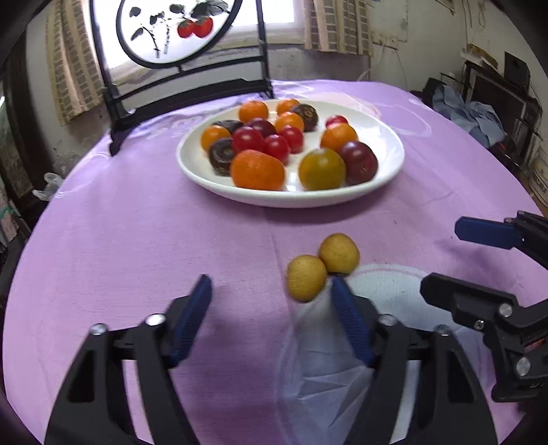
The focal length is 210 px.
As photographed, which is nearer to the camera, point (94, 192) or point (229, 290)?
point (229, 290)

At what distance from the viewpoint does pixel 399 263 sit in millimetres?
134

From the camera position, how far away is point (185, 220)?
17.7 cm

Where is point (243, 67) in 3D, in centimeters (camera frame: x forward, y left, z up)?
(79.0, 13.1, 75.1)

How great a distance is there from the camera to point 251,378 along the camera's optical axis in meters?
0.095

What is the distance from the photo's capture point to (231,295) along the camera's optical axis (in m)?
0.130

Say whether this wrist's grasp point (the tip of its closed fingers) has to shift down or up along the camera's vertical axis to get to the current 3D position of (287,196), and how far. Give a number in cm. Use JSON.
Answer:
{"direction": "up", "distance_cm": 5.4}

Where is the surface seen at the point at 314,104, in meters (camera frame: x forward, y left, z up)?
(0.290, -0.070, 0.192)

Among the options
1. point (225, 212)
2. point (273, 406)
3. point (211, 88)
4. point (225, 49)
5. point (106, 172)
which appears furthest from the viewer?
point (225, 49)

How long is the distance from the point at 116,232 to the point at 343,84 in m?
0.576

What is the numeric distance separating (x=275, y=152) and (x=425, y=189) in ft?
0.558

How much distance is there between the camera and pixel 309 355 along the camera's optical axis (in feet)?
0.335

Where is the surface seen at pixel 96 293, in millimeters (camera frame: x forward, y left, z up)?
(129, 152, -59)

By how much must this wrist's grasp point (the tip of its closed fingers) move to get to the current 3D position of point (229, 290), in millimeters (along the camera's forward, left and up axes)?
(2, 27, -8)

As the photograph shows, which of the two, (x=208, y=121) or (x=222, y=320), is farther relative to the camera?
(x=208, y=121)

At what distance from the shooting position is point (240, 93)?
1.206 ft

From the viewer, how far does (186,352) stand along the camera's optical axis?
67 millimetres

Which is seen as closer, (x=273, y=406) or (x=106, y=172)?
(x=273, y=406)

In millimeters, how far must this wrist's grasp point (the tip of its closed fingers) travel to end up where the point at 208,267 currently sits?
47

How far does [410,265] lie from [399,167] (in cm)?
8.2

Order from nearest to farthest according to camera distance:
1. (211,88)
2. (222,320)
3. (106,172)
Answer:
(222,320)
(106,172)
(211,88)

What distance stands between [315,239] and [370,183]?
59 mm

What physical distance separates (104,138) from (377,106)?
646 mm

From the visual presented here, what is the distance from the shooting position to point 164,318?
0.071 meters

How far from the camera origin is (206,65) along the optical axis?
1.019 ft

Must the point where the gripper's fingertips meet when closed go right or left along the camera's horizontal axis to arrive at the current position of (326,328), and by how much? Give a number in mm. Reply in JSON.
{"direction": "right", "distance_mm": 33}

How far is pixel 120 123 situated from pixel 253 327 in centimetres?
48.9
